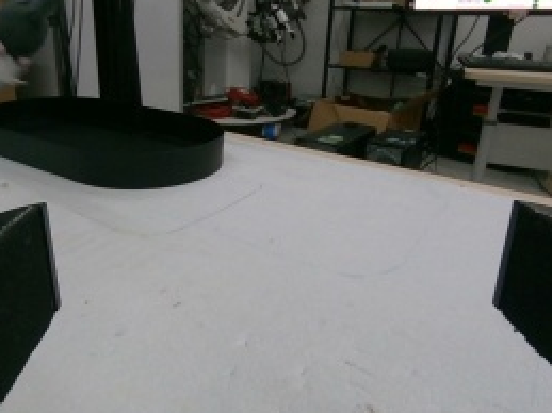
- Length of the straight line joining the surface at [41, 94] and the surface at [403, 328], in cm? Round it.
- It comes to 251 cm.
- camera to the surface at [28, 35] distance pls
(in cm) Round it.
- The camera is 46 cm from the surface at [28, 35].
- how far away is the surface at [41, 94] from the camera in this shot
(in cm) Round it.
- 229 cm, roughly.
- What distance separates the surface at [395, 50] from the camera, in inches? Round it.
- The camera is 113 in from the surface at [395, 50].
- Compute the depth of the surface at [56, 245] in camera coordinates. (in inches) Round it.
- Depth: 10 in.
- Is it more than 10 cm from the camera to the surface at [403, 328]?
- Yes.
